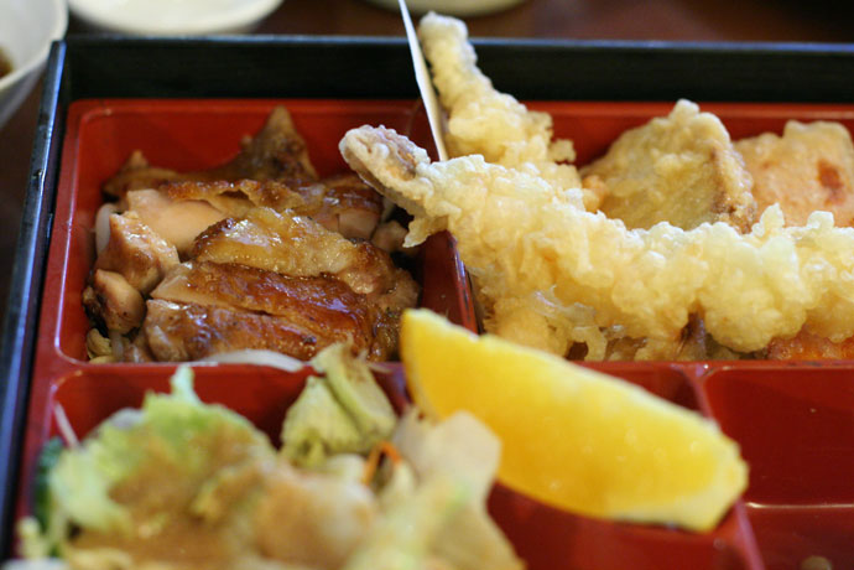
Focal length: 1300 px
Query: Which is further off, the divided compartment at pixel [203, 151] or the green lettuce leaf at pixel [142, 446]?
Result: The divided compartment
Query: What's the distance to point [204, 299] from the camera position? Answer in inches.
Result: Around 11.8 in
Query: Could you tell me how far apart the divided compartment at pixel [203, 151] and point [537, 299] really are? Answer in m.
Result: Around 0.113 m
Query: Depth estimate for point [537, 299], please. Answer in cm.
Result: Around 31.2 cm
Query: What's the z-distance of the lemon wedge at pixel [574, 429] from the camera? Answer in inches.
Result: Around 9.5 in
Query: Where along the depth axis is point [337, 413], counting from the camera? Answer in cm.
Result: Around 25.9 cm
